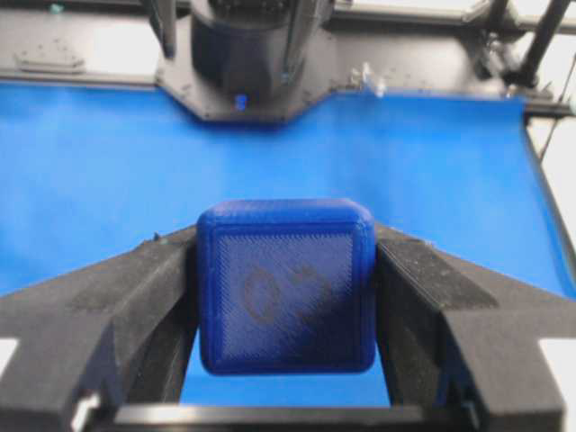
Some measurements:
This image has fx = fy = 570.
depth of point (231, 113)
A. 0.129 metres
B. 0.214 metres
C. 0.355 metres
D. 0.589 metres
D. 0.589 metres
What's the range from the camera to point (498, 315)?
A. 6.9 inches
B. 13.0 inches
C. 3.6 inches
C. 3.6 inches
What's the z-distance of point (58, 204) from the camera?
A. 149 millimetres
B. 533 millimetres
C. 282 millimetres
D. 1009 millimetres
B. 533 millimetres
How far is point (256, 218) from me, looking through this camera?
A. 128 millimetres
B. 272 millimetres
A. 128 millimetres
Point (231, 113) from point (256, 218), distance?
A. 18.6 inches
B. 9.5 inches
A. 18.6 inches
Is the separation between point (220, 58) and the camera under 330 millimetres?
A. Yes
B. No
B. No
